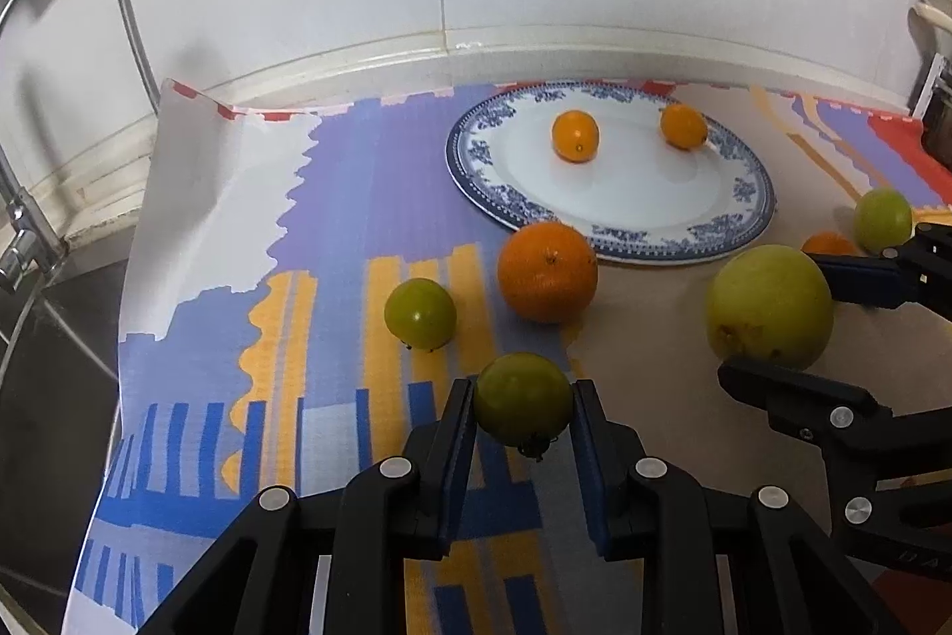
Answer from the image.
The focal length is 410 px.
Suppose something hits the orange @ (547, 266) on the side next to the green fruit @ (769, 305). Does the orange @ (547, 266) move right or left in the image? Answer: left
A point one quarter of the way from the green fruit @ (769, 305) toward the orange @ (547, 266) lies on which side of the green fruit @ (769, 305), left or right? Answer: left
